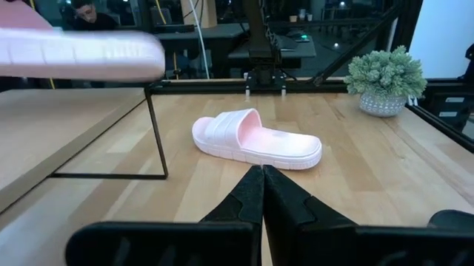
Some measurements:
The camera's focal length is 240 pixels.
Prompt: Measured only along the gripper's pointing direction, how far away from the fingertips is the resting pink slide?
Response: 11.6 inches

